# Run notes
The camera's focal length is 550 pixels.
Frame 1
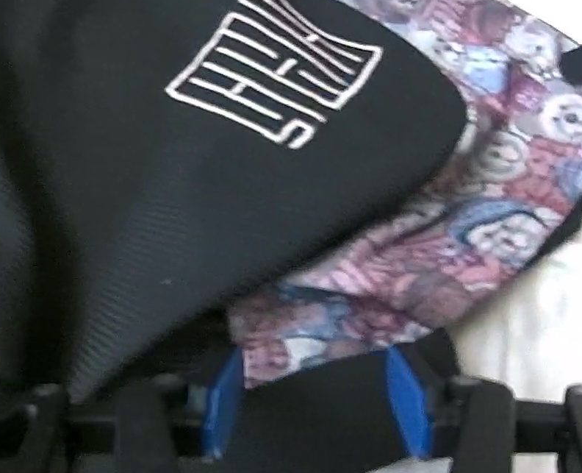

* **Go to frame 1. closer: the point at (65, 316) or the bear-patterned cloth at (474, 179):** the point at (65, 316)
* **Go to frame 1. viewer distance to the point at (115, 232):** 22 cm
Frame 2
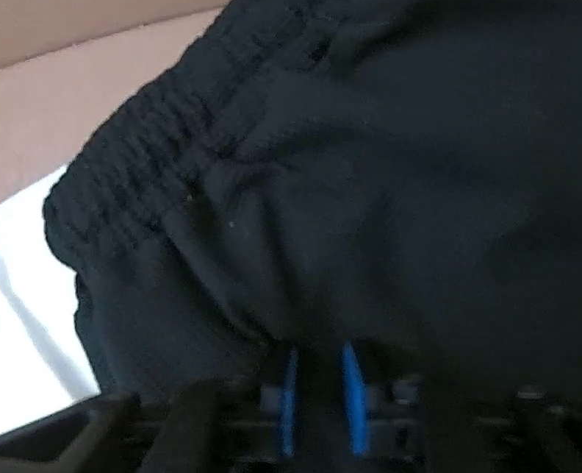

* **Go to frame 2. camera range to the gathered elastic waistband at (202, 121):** 17 cm
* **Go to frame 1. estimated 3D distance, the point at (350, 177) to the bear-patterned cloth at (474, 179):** 7 cm
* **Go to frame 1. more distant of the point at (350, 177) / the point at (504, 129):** the point at (504, 129)
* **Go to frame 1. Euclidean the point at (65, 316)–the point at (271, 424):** 9 cm
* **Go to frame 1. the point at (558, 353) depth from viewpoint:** 21 cm
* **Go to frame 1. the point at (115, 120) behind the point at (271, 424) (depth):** 5 cm
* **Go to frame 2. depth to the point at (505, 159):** 14 cm
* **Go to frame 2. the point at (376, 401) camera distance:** 10 cm
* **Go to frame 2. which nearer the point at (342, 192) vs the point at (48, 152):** the point at (342, 192)
